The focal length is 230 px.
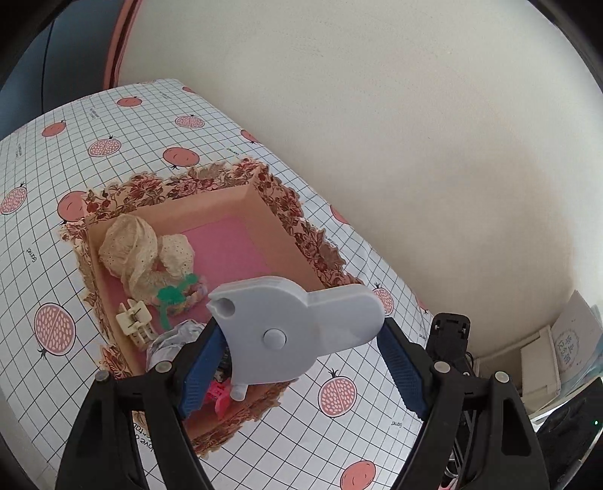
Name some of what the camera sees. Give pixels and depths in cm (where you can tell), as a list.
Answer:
- floral-edged box (287,210): 27.6 cm
- desk (94,158)

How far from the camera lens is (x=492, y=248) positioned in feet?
1.293

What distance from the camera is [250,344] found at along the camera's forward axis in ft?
0.333

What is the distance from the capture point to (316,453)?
221 mm

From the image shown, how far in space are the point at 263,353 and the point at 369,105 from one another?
0.490 m

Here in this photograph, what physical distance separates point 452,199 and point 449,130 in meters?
0.146

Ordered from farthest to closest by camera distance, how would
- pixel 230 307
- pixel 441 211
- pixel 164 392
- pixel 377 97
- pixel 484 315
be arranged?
pixel 484 315 → pixel 441 211 → pixel 377 97 → pixel 230 307 → pixel 164 392

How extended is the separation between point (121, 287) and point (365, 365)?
0.364m

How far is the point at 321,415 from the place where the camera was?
0.256m

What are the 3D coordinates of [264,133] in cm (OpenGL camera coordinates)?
(-9.3, 32.6, -53.4)

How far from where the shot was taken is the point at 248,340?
0.330ft

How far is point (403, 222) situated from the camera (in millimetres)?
483

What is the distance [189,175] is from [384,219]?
429 millimetres

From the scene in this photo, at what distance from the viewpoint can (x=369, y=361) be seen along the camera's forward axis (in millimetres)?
341

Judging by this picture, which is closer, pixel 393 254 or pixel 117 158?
pixel 117 158

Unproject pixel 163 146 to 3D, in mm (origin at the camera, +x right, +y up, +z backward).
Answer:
(-260, 213, -346)

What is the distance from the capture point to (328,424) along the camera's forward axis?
0.830ft
